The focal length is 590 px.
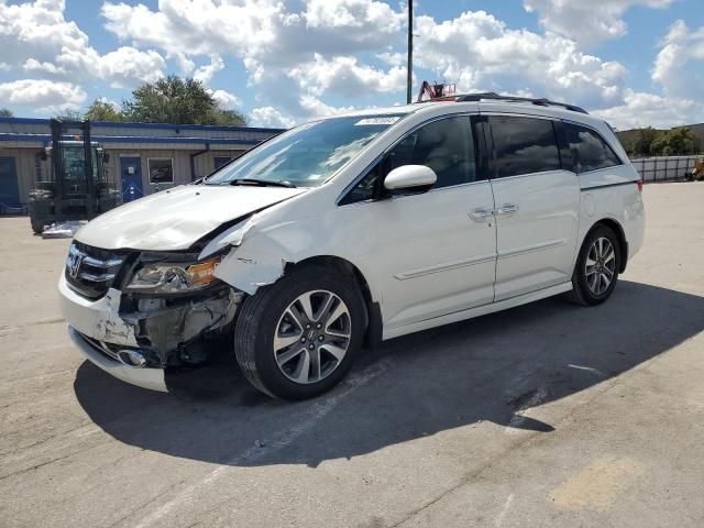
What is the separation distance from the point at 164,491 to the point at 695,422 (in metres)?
2.81

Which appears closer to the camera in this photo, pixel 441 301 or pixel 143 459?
pixel 143 459

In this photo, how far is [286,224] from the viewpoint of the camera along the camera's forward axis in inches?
134

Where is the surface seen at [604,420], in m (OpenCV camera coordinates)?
(1.42, 0.88, 3.29)

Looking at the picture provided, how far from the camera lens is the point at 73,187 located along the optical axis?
695 inches

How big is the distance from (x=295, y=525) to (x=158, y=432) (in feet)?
3.86

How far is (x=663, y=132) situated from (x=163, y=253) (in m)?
63.8

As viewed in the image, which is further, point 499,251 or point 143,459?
point 499,251

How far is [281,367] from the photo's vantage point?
343cm

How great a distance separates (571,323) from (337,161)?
2.60 m

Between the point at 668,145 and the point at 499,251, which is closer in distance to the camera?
the point at 499,251

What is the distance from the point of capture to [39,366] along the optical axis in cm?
431

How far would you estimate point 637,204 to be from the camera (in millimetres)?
5895

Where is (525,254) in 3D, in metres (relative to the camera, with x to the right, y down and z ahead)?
(1.37, -0.07, 4.66)

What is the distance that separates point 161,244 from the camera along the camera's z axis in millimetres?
3266

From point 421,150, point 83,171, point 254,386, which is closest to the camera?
point 254,386

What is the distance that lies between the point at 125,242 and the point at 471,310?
2464 mm

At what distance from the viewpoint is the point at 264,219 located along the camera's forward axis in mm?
3354

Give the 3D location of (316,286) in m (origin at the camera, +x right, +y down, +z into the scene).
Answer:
(-0.21, 0.13, 3.48)

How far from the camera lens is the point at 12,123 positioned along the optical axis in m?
26.9

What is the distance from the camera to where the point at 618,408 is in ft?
11.3

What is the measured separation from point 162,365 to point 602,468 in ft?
7.68

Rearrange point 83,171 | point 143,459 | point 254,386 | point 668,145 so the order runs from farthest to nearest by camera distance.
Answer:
point 668,145 → point 83,171 → point 254,386 → point 143,459
